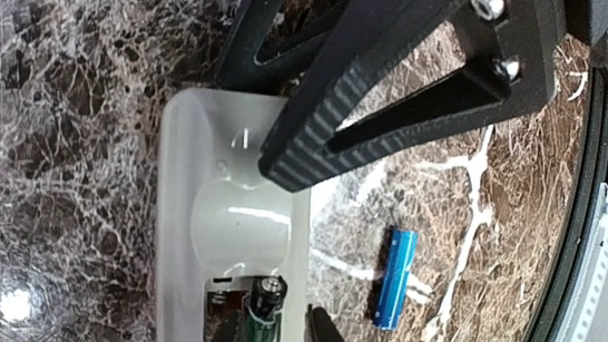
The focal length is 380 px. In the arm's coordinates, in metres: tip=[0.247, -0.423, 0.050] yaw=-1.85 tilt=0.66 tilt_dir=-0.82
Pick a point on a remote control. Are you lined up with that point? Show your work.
Remote control: pixel (238, 233)
Spot straight below the gripper: (272, 320)
Error right in the image: about -0.008 m
Error up in the image: about 0.026 m
Image right, in the arm's axes = (cos(yaw), sin(yaw)) = (cos(-1.85), sin(-1.85)) = (-0.276, -0.961)
Image up, in the arm's axes = (-sin(yaw), cos(yaw)) = (0.961, -0.276)
Move = error right * image right + error up * image up = -0.008 * (-0.276, -0.961) + 0.026 * (0.961, -0.276) = (0.027, 0.001) m
New position = tip + move = (0.247, -0.423) + (0.027, 0.001) = (0.274, -0.422) m
Length of the move = sqrt(0.027^2 + 0.001^2) = 0.027 m
Lined up (within 0.02 m)? 0.027 >= 0.02, so no
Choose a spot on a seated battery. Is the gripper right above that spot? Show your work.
Seated battery: pixel (264, 314)
Spot straight below the gripper: (272, 320)
Error right in the image: about -0.002 m
Error up in the image: about 0.001 m
Image right, in the arm's axes = (cos(yaw), sin(yaw)) = (cos(-1.85), sin(-1.85)) = (-0.276, -0.961)
Image up, in the arm's axes = (-sin(yaw), cos(yaw)) = (0.961, -0.276)
Move = error right * image right + error up * image up = -0.002 * (-0.276, -0.961) + 0.001 * (0.961, -0.276) = (0.002, 0.002) m
New position = tip + move = (0.247, -0.423) + (0.002, 0.002) = (0.249, -0.421) m
Length of the move = sqrt(0.002^2 + 0.002^2) = 0.003 m
Lined up (within 0.02 m)? 0.003 < 0.02, so yes
